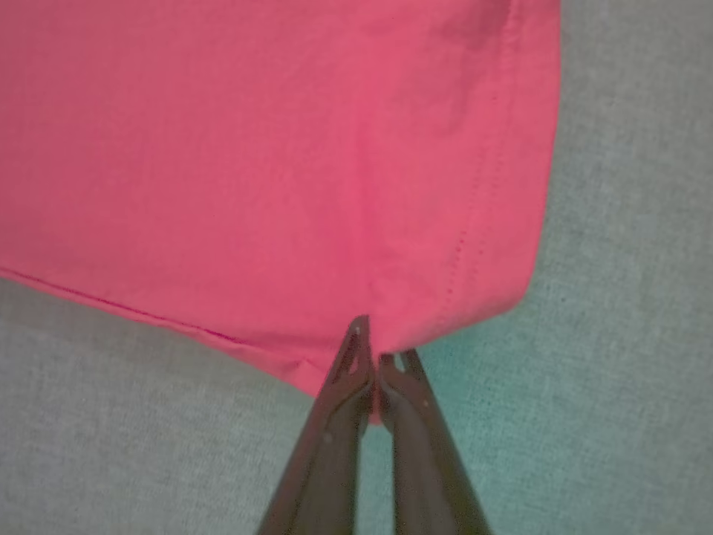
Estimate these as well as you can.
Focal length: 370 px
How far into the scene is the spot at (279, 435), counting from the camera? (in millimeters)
It's roughly 135 mm from the lens.
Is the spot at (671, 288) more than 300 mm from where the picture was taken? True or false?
false
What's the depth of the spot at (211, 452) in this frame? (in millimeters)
Roughly 137 mm.
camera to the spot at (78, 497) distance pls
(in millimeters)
Somewhere near 141 mm.
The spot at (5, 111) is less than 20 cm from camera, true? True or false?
true
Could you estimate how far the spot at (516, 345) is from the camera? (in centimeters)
About 13.5 cm.
